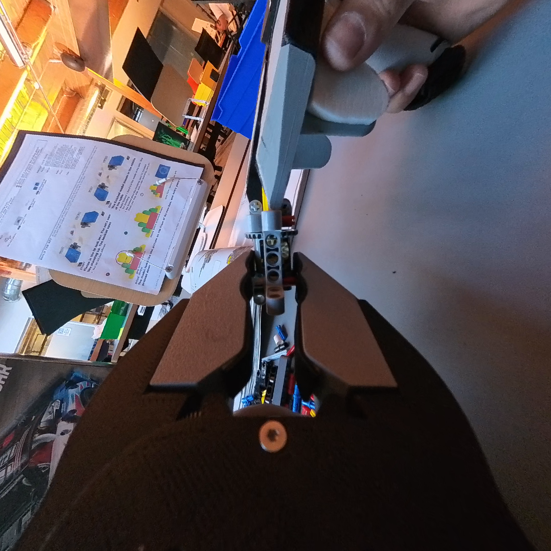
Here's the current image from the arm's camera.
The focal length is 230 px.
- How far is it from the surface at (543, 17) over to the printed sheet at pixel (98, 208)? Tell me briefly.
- Roughly 60.0 centimetres.
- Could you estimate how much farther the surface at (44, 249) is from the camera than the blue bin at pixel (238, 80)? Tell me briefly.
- Around 8.7 centimetres, I think.
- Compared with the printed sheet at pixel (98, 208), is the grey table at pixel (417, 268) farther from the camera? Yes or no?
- No.
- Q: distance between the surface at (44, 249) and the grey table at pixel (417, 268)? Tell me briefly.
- About 60.4 centimetres apart.
